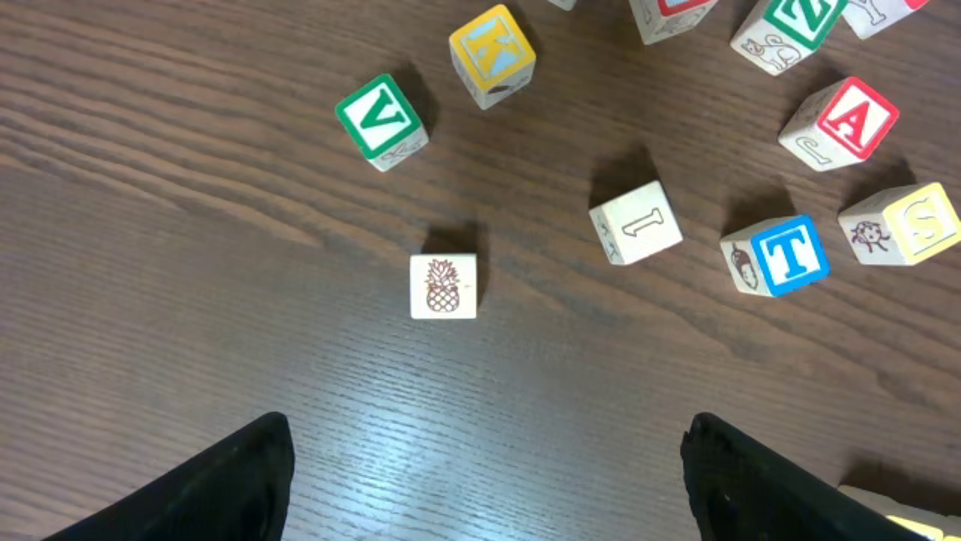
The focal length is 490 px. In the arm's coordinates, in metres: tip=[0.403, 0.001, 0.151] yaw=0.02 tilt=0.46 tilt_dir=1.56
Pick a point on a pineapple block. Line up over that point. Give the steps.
Pineapple block: at (445, 271)
Where the gripper would land: (475, 335)
Error right in the image: about -0.014 m
Error up in the image: about 0.033 m
Image right, in the arm's axes = (cos(yaw), sin(yaw)) = (cos(0.02), sin(0.02)) = (1.000, 0.020)
Image up, in the arm's axes = (-sin(yaw), cos(yaw)) = (-0.020, 1.000)
Move = error right * image right + error up * image up = -0.014 * (1.000, 0.020) + 0.033 * (-0.020, 1.000) = (-0.015, 0.033) m
Target = tip + move = (0.403, 0.001) + (-0.015, 0.033) = (0.388, 0.034) m
Length of the move = sqrt((-0.015)^2 + 0.033^2) = 0.036 m
Already lined up (within 0.02 m)? 0.036 >= 0.02, so no
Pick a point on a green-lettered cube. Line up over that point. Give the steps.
Green-lettered cube: at (382, 122)
Where the gripper would land: (475, 335)
Error right in the image: about -0.044 m
Error up in the image: about 0.101 m
Image right, in the arm's axes = (cos(yaw), sin(yaw)) = (cos(0.02), sin(0.02)) = (1.000, 0.020)
Image up, in the arm's axes = (-sin(yaw), cos(yaw)) = (-0.020, 1.000)
Move = error right * image right + error up * image up = -0.044 * (1.000, 0.020) + 0.101 * (-0.020, 1.000) = (-0.046, 0.100) m
Target = tip + move = (0.403, 0.001) + (-0.046, 0.100) = (0.357, 0.101) m
Length of the move = sqrt((-0.046)^2 + 0.100^2) = 0.110 m
Already lined up (within 0.02 m)? 0.110 >= 0.02, so no
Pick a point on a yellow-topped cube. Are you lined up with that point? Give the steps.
Yellow-topped cube: at (491, 51)
Where the gripper would land: (475, 335)
Error right in the image: about 0.005 m
Error up in the image: about 0.133 m
Image right, in the arm's axes = (cos(yaw), sin(yaw)) = (cos(0.02), sin(0.02)) = (1.000, 0.020)
Image up, in the arm's axes = (-sin(yaw), cos(yaw)) = (-0.020, 1.000)
Move = error right * image right + error up * image up = 0.005 * (1.000, 0.020) + 0.133 * (-0.020, 1.000) = (0.002, 0.133) m
Target = tip + move = (0.403, 0.001) + (0.002, 0.133) = (0.405, 0.134) m
Length of the move = sqrt(0.002^2 + 0.133^2) = 0.133 m
Lined up (within 0.02 m)? 0.133 >= 0.02, so no
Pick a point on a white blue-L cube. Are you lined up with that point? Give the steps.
White blue-L cube: at (775, 256)
Where the gripper would land: (475, 335)
Error right in the image: about 0.137 m
Error up in the image: about 0.042 m
Image right, in the arm's axes = (cos(yaw), sin(yaw)) = (cos(0.02), sin(0.02)) = (1.000, 0.020)
Image up, in the arm's axes = (-sin(yaw), cos(yaw)) = (-0.020, 1.000)
Move = error right * image right + error up * image up = 0.137 * (1.000, 0.020) + 0.042 * (-0.020, 1.000) = (0.136, 0.045) m
Target = tip + move = (0.403, 0.001) + (0.136, 0.045) = (0.539, 0.046) m
Length of the move = sqrt(0.136^2 + 0.045^2) = 0.143 m
Lined up (within 0.02 m)? 0.143 >= 0.02, so no
